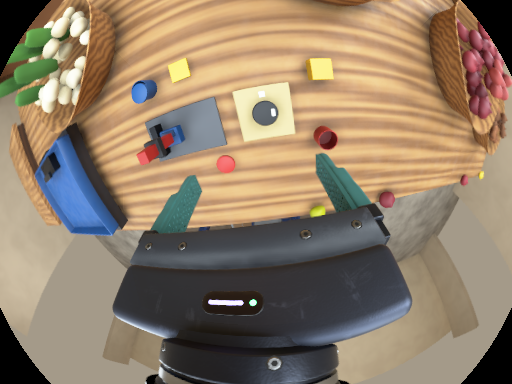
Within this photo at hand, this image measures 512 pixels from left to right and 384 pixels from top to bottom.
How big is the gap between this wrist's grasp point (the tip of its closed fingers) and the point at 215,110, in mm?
297

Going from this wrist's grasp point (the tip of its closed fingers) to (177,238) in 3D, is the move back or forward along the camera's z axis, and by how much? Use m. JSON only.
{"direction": "back", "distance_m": 0.083}

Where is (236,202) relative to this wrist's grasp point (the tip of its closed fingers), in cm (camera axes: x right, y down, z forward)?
(-6.2, 5.1, 38.9)

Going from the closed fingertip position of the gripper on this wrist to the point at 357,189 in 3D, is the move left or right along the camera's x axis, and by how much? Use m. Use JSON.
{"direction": "right", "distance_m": 0.062}

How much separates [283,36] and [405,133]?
456 millimetres

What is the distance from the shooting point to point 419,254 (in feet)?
7.505

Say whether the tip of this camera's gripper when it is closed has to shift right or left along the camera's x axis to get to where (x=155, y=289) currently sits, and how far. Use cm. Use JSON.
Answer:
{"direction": "left", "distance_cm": 3.6}

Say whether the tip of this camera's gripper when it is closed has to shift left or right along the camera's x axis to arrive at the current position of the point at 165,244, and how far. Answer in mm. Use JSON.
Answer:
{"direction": "left", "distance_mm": 40}

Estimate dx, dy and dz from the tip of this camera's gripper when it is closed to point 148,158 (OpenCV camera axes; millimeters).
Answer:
(-209, -48, 128)

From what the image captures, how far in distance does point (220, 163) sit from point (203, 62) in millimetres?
271

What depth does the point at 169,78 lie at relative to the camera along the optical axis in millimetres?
319

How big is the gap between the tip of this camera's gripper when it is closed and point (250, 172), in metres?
0.327

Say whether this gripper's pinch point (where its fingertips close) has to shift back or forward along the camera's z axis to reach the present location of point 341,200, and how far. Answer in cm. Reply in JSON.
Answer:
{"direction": "back", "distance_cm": 5.8}

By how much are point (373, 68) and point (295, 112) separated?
0.852 ft

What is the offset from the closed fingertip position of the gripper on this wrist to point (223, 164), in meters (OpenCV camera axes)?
(-0.088, -0.058, 0.300)

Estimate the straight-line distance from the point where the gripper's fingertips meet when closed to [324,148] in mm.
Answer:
302

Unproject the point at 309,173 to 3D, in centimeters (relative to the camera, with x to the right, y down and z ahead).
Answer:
(15.5, -5.4, 47.1)

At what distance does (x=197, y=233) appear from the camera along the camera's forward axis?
70 millimetres

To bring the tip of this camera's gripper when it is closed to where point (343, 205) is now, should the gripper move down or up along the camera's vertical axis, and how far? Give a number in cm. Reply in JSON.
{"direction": "down", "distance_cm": 2.5}

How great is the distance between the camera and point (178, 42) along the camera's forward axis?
0.264 meters
